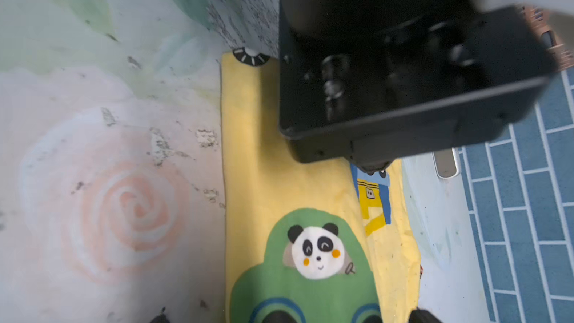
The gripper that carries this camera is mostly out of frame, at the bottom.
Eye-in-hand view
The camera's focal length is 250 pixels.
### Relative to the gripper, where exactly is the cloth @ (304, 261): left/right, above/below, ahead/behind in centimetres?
0.8 cm to the right / 1.4 cm up / 1.5 cm forward

